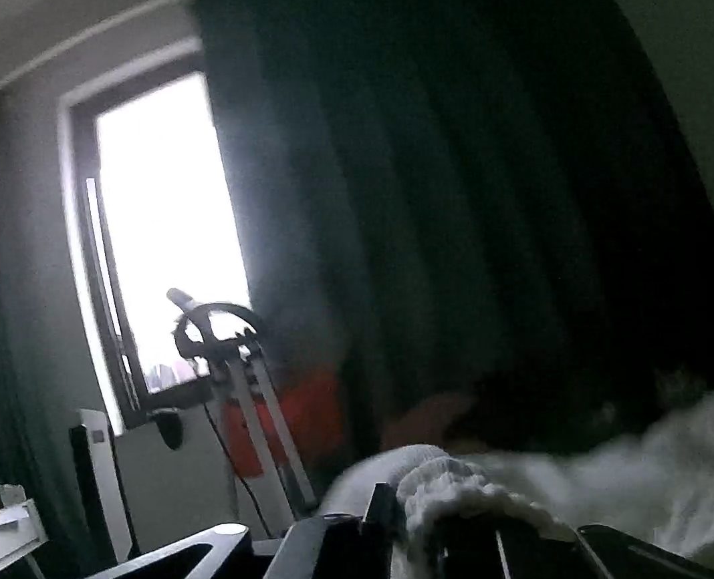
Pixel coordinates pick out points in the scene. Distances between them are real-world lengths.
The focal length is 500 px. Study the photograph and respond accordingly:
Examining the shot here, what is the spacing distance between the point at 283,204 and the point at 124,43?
130.4cm

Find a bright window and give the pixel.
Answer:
(167, 212)

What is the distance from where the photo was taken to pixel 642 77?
1.675m

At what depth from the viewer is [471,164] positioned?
1638 mm

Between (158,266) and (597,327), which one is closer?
(597,327)

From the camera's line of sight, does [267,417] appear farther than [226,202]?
No

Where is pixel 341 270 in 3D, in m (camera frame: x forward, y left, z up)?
(1.616, 0.051, 0.063)

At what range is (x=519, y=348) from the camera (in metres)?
1.512

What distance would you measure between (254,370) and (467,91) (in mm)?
1252

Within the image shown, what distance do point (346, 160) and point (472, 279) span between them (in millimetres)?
592

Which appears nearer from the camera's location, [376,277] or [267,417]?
[267,417]

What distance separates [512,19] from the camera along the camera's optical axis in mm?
1756

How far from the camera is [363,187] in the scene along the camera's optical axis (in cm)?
166.5

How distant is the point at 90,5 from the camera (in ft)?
6.172

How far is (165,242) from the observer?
6.200ft

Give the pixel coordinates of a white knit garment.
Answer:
[461, 499]

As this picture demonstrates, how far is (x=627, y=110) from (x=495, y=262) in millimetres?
865

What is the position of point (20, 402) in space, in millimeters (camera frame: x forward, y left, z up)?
(1616, 1356, -377)

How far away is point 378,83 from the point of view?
1.729 meters
